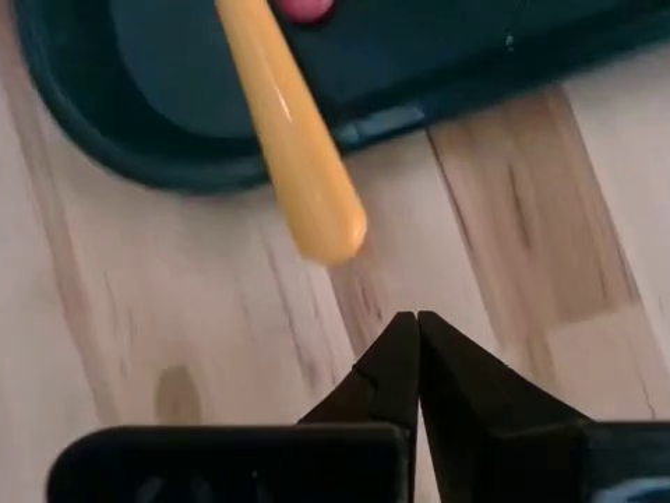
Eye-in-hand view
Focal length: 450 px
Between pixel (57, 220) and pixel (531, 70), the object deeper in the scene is pixel (57, 220).
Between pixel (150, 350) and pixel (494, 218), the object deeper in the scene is pixel (150, 350).
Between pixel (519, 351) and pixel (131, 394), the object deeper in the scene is pixel (131, 394).
